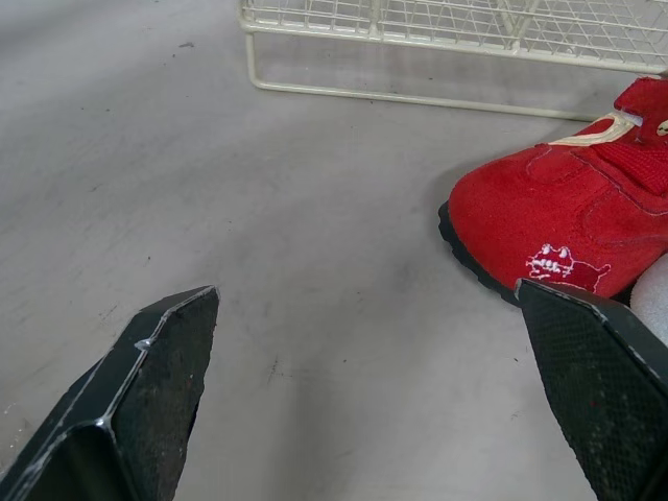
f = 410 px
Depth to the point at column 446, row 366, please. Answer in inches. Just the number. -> 5.5
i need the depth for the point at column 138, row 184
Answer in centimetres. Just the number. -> 17.4
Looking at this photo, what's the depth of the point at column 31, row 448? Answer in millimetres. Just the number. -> 54
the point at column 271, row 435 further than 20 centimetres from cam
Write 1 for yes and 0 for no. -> 0
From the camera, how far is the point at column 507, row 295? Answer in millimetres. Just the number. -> 155
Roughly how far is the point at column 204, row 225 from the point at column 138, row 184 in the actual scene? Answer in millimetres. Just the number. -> 37
